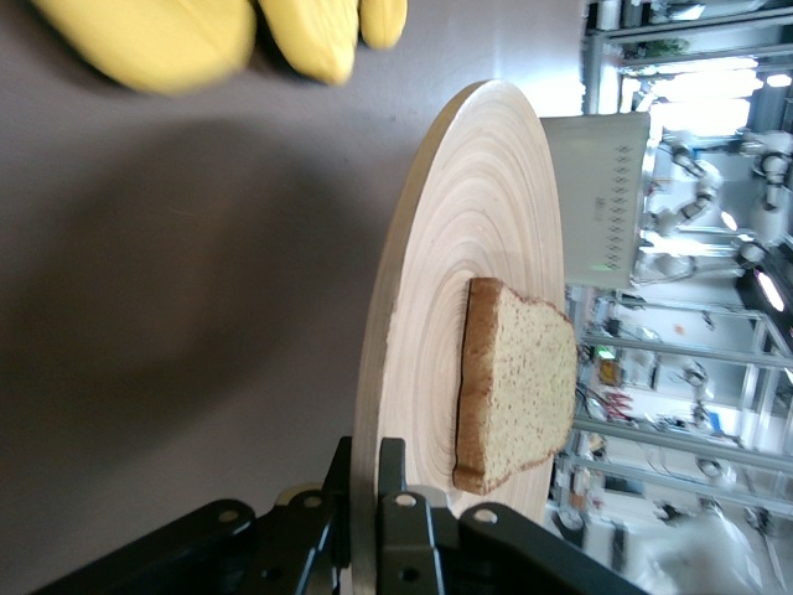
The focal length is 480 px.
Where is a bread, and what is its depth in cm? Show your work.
Location: (518, 341)
Opposite edges: (511, 475), (524, 299)
Apparent span = √((524 - 511)² + (475 - 299)²) = 176 px
Actual span ≈ 10.1 cm
Distance from the camera = focal length × actual span / apparent span = 480 × 10.1 / 176 = 27.5 cm
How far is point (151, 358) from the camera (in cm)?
18.0
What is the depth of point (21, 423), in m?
0.142
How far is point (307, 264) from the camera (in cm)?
26.0
